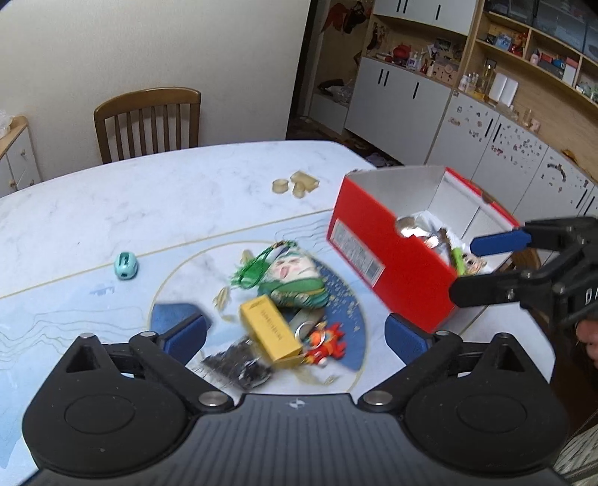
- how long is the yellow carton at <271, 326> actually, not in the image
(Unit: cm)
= 8.2
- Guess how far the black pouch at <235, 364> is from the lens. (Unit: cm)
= 23.4
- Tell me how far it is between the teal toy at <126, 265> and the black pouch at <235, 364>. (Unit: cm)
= 18.4
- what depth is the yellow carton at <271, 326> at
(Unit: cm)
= 26.3
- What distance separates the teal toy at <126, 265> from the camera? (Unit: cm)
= 29.6
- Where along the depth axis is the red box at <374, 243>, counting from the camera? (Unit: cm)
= 33.7
